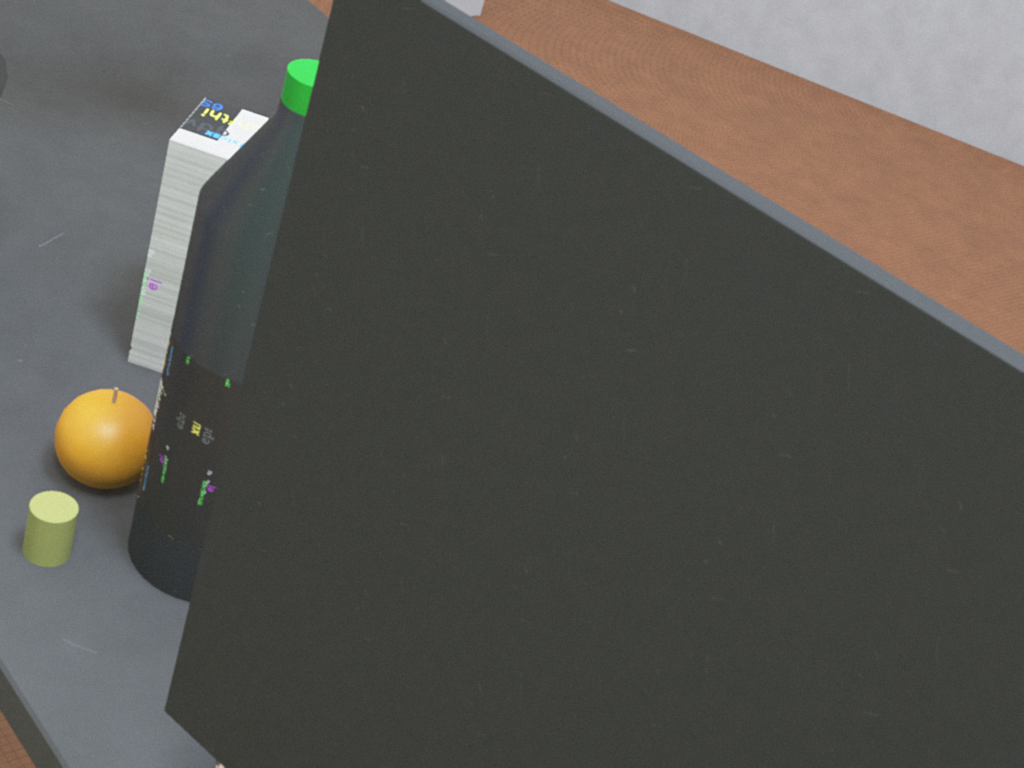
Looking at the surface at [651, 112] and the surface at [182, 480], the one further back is the surface at [651, 112].
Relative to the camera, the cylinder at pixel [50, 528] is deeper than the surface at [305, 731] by 9 inches.
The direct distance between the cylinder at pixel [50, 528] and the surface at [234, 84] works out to 26 inches.
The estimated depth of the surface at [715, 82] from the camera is 161 inches.
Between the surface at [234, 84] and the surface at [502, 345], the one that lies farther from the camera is the surface at [234, 84].
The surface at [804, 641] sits 20 inches from the camera.
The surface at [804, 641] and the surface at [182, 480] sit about 18 inches from each other.
